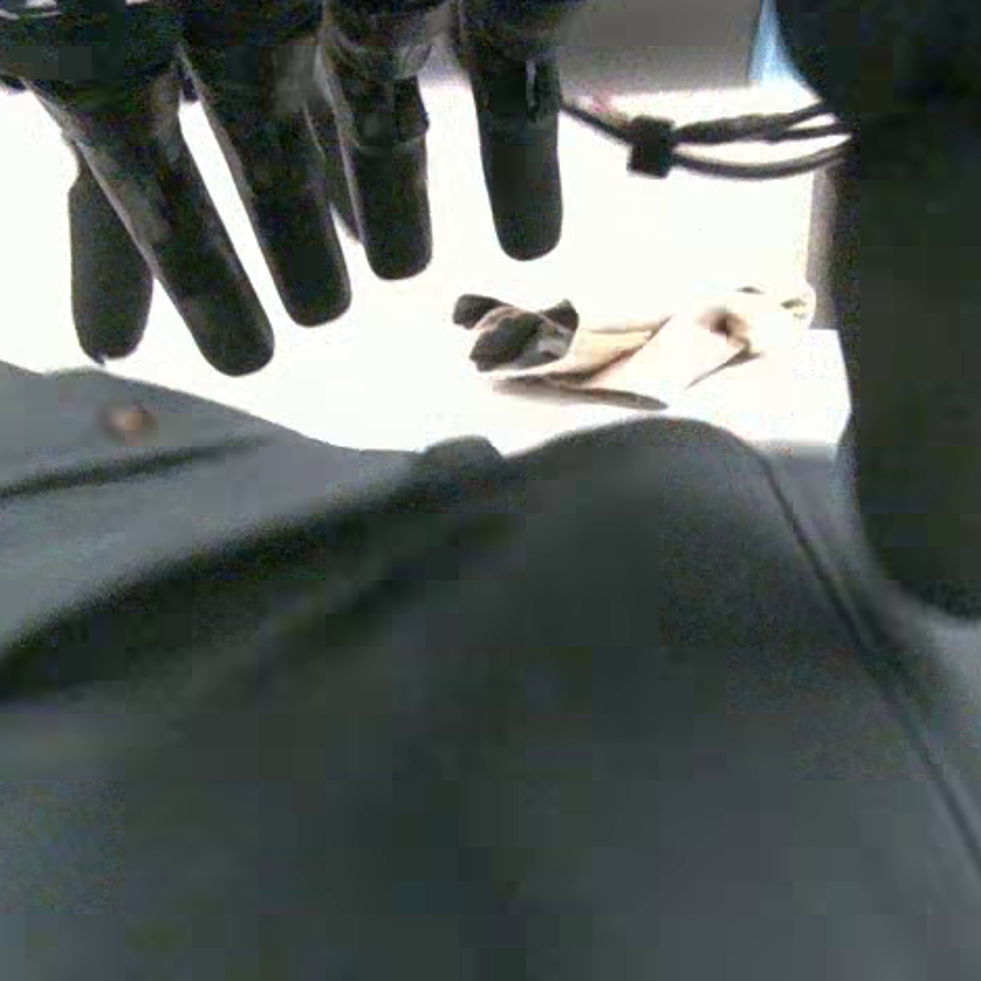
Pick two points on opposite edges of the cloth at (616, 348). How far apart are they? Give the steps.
True span: about 24.8 cm
Endpoints: (471, 353), (795, 343)
Span in pixels = sqrt((795 - 471)^2 + (353 - 343)^2) = 324 px
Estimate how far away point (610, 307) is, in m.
0.539
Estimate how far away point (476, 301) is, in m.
0.636
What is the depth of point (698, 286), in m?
0.583
